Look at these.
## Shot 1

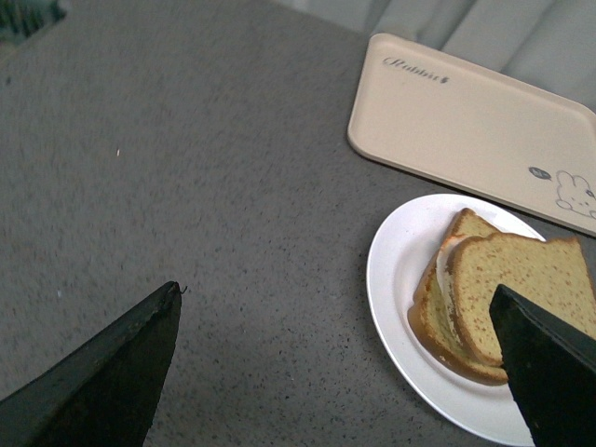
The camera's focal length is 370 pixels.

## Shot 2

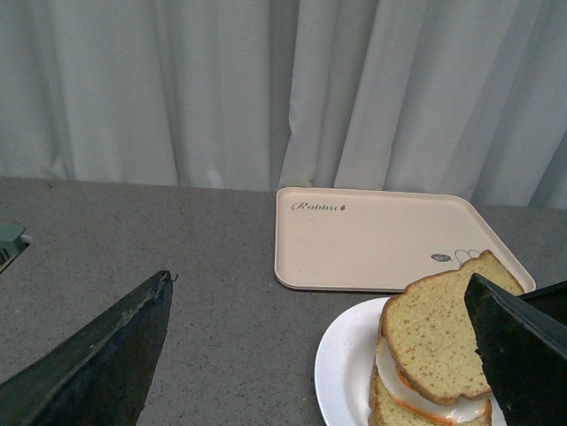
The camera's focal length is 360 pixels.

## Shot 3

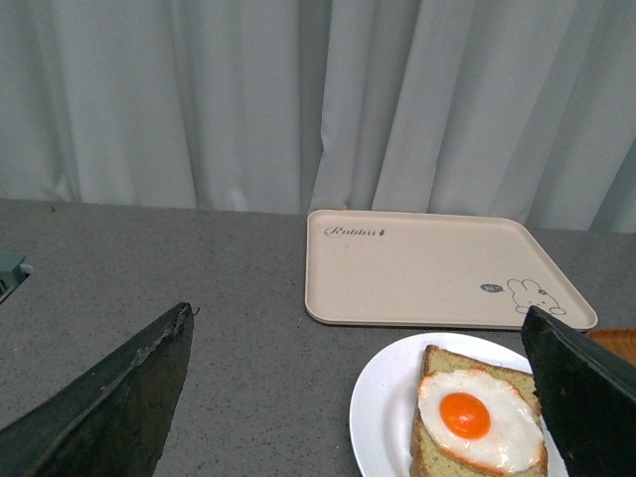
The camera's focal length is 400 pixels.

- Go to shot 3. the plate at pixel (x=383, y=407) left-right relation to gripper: right
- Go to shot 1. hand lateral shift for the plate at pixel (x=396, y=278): right: 3.1 inches
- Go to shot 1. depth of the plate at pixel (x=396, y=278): 13.1 inches
